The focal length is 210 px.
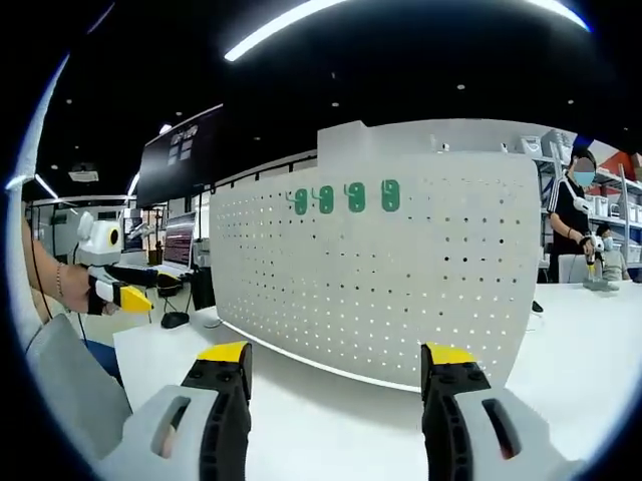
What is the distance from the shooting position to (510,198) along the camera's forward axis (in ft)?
0.655

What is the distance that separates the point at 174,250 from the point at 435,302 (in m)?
1.022

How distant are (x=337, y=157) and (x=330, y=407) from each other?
300.8 centimetres

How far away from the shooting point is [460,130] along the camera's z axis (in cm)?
212.0

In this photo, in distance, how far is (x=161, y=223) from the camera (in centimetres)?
329.7

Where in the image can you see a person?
(572, 225)

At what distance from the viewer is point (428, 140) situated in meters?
2.363

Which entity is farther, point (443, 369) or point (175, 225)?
point (175, 225)

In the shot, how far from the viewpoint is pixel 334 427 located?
8.57 inches

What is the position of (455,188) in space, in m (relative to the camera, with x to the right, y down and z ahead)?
(0.160, -0.075, 0.237)

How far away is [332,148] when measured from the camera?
9.458 feet

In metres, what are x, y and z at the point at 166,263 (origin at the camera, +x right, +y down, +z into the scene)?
(-0.825, 0.082, 0.808)

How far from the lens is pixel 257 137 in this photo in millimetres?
3246

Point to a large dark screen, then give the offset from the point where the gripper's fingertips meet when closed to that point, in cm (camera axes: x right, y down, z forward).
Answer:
(186, 151), offset (-60.1, -43.6, 51.1)

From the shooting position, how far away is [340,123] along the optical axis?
9.365 feet

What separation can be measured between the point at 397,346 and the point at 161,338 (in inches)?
22.72

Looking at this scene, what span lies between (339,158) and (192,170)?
2.492 m

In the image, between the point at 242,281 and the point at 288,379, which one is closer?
the point at 288,379

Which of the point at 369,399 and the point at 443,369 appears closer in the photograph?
the point at 443,369
